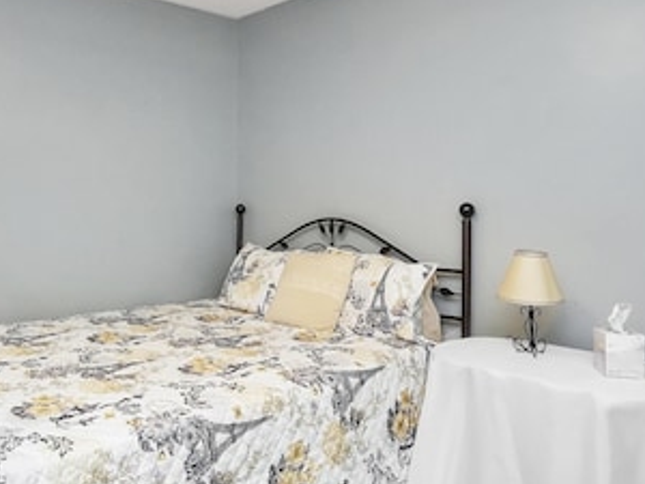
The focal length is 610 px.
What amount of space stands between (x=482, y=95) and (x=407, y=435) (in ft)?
5.37

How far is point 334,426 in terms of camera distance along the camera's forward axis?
7.55 ft

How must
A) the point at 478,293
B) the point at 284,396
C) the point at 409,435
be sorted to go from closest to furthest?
1. the point at 284,396
2. the point at 409,435
3. the point at 478,293

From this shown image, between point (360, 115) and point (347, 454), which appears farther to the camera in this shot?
point (360, 115)

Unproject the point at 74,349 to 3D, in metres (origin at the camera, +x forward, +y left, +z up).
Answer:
(2.47, 1.07, -0.46)

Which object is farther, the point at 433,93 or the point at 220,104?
the point at 220,104

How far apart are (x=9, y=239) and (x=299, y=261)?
1.62 meters

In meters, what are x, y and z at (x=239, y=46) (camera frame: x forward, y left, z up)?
(4.28, 0.62, 1.41)

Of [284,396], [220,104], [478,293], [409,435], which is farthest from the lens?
[220,104]

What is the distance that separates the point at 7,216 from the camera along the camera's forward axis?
3.13 m

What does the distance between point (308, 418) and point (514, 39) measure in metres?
1.98

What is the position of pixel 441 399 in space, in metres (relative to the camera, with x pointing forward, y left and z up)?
(2.55, -0.45, -0.63)

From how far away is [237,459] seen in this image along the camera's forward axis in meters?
1.94

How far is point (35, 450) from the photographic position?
4.84 feet

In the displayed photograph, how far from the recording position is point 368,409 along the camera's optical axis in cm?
247

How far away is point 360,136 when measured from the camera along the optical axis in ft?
11.7

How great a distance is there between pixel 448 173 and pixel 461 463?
142 centimetres

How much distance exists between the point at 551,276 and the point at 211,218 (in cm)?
236

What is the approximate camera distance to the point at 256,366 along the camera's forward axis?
237 cm

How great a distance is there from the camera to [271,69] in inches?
160

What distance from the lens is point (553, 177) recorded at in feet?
9.43

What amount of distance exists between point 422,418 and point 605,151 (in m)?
1.34
